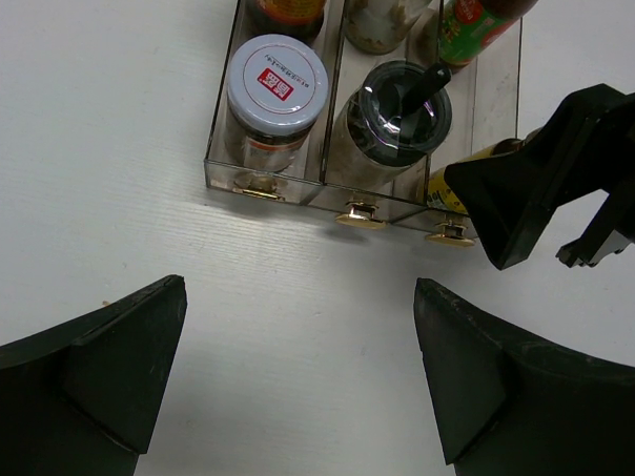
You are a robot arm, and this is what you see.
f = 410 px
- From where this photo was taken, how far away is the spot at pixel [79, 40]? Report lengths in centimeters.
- about 31.5 centimeters
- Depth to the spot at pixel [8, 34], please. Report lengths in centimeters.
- about 30.3 centimeters
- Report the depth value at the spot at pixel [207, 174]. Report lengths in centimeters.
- about 28.8 centimeters
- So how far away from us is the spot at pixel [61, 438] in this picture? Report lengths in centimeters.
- about 7.6 centimeters
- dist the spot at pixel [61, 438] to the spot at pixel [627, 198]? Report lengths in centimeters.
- about 21.7 centimeters
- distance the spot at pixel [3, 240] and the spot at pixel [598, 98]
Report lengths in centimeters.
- about 35.5 centimeters
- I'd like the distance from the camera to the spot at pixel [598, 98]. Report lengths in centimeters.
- about 15.9 centimeters
